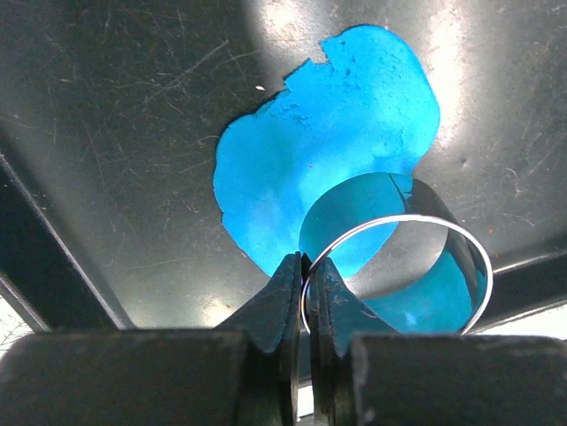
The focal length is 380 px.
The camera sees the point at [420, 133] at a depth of 164 millimeters.
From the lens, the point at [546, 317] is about 244 millimeters away.
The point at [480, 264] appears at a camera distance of 132 millimeters.
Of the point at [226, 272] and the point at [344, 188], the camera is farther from the point at [226, 272].
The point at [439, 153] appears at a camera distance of 172 millimeters.
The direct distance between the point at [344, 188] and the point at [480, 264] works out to 57 millimeters.
